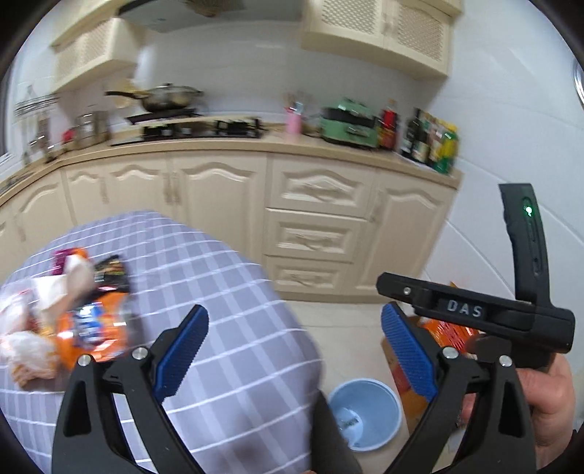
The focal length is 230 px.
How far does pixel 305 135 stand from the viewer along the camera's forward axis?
1.02m

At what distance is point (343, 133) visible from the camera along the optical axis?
2.676 feet

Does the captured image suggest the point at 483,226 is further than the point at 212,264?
Yes

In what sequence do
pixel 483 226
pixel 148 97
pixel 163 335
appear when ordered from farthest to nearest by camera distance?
pixel 148 97 > pixel 483 226 > pixel 163 335

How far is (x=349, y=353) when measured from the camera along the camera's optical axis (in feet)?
3.06

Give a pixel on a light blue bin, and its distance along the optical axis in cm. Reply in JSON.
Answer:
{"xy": [365, 412], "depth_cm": 62.1}

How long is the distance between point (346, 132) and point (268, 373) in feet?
2.90

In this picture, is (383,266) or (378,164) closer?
(378,164)

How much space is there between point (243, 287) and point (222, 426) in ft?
0.54

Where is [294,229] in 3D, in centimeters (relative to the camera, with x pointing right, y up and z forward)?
(0.6, 5.9, 91.5)

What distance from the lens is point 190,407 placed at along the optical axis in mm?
133

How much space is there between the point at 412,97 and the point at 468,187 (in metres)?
0.73

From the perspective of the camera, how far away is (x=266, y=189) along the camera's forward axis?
0.82 metres

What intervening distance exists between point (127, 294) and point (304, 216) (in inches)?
28.80

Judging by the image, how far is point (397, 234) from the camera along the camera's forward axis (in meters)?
0.93

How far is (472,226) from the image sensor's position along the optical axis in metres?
0.70

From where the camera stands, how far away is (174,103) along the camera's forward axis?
82.0 centimetres

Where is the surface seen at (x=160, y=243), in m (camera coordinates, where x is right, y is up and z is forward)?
(-0.208, 0.002, 0.310)

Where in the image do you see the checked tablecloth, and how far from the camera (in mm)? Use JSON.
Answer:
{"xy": [226, 292], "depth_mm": 250}
